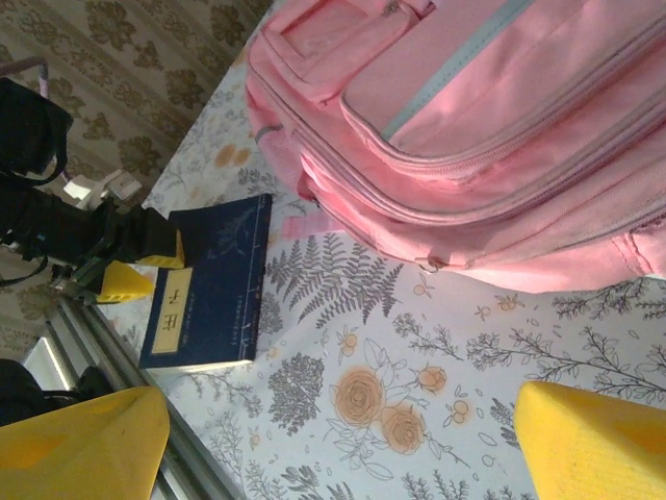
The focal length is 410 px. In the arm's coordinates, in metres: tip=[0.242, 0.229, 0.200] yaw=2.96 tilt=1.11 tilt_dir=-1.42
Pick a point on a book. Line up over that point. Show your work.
Book: pixel (204, 311)
Where the gripper would land: (521, 463)
Gap right in the picture ≈ -0.263 m
Gap up in the picture ≈ 0.149 m
Picture right, in the arm's axes = (cos(yaw), sin(yaw)) = (cos(2.96), sin(2.96)) = (-0.984, 0.181)
Picture up, in the arm's axes = (-sin(yaw), cos(yaw)) = (-0.181, -0.984)
Move = gap right · picture right + gap up · picture up = -0.263 · (-0.984, 0.181) + 0.149 · (-0.181, -0.984) = (0.232, -0.194) m
New position = tip + move = (0.242, 0.229) + (0.232, -0.194) = (0.474, 0.035) m
Length of the move = √(0.232² + (-0.194)²) = 0.302 m
Lined up before the move (within 0.02 m)? 0.302 ≥ 0.02, so no
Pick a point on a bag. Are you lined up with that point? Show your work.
Bag: pixel (482, 140)
Where the gripper would land: (521, 463)
Gap right in the picture ≈ 0.037 m (measured in the arm's xy plane; from this camera angle, the point appears left of the landing spot)
Gap up in the picture ≈ 0.140 m
Picture right, in the arm's axes = (cos(yaw), sin(yaw)) = (cos(2.96), sin(2.96)) = (-0.984, 0.181)
Picture up, in the arm's axes = (-sin(yaw), cos(yaw)) = (-0.181, -0.984)
Move = gap right · picture right + gap up · picture up = 0.037 · (-0.984, 0.181) + 0.140 · (-0.181, -0.984) = (-0.062, -0.131) m
New position = tip + move = (0.242, 0.229) + (-0.062, -0.131) = (0.180, 0.098) m
Length of the move = √((-0.062)² + (-0.131)²) = 0.145 m
Lined up (within 0.02 m)? 0.145 ≥ 0.02, so no
